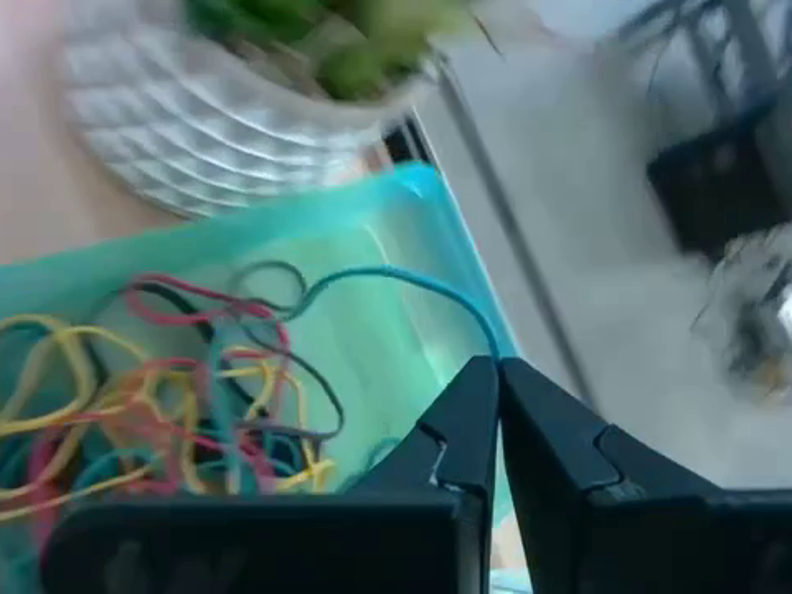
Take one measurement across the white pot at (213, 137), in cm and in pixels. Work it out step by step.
Actual size ≈ 12.0 cm
Opposite edges: (65, 71), (355, 159)
Size in pixels = √((355 - 65)² + (159 - 71)²) = 303 px
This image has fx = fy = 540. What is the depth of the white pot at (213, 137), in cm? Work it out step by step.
Distance from the camera = focal length × actual size / size in pixels = 540 × 12.0 / 303 = 21.4 cm
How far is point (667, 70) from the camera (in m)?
2.877
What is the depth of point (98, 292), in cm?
22.4
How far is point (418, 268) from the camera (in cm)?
35.2
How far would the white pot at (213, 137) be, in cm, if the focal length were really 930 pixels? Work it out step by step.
Distance from the camera = focal length × actual size / size in pixels = 930 × 12.0 / 303 = 36.8 cm
